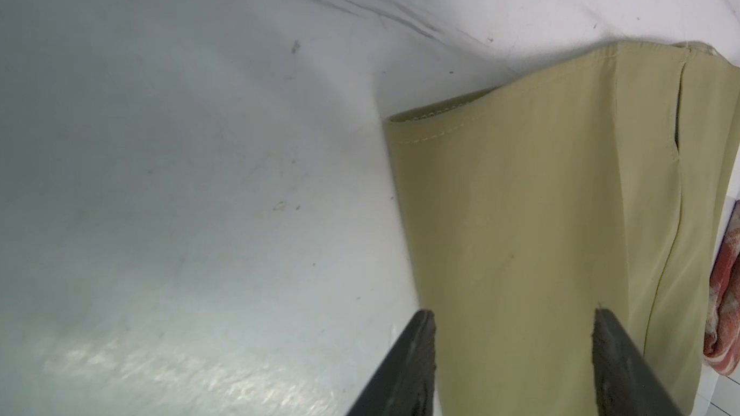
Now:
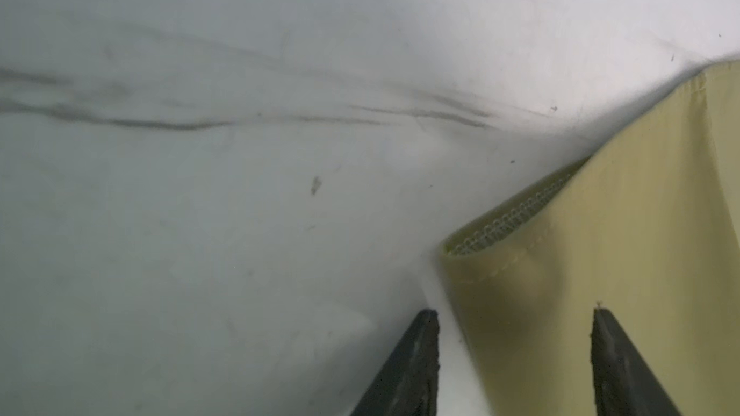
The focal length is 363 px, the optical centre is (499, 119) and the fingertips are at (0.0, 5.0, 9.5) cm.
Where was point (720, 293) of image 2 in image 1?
[600, 220]
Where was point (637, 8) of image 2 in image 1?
out of view
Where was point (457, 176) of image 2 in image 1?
[406, 70]
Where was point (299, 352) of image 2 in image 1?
[269, 169]
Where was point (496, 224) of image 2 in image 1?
[431, 115]
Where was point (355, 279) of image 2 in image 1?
[317, 126]
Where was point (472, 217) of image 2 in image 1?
[413, 106]
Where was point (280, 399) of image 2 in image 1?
[252, 199]
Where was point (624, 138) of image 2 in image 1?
[541, 77]
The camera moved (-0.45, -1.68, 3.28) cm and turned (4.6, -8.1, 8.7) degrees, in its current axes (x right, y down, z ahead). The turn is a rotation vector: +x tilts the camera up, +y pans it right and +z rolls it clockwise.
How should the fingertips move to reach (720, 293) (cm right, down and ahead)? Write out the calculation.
Match in image 1: (600, 220)
Lens distortion: small
With the camera's turn undone = (600, 220) rotated by (-4.6, 8.1, -8.7) degrees = (679, 237)
Shift in y = 237 − 293 = -56 px
Pixels from centre = 237 − 119 = 118 px
Depth = (focal length × move down − pixels from centre × move ahead) ÷ shift = (363 × (-1.68) − 118 × 3.28) ÷ (-56) = (-609.84 − 387.04) ÷ (-56) = -996.88 ÷ (-56) = 17.8 cm
Right of the camera ≈ 10.8 cm
Down from the camera ≈ 8.0 cm
From the fingertips = (right, down, depth) − fingertips = (10.8, 8.0, 17.8) − (0.0, 5.0, 9.5) = (10.8, 3.0, 8.3) cm
Between the fingers? no
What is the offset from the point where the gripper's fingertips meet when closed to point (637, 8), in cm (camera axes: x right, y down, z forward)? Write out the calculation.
Match in image 1: out of view, so can't triangulate
Depth by eye ≈ 15.4 cm
Right of the camera ≈ 5.8 cm
Down from the camera ≈ -4.4 cm
From the fingertips = (right, down, depth) − fingertips = (5.8, -4.4, 15.4) − (0.0, 5.0, 9.5) = (5.8, -9.4, 5.9) cm
Between the fingers? no
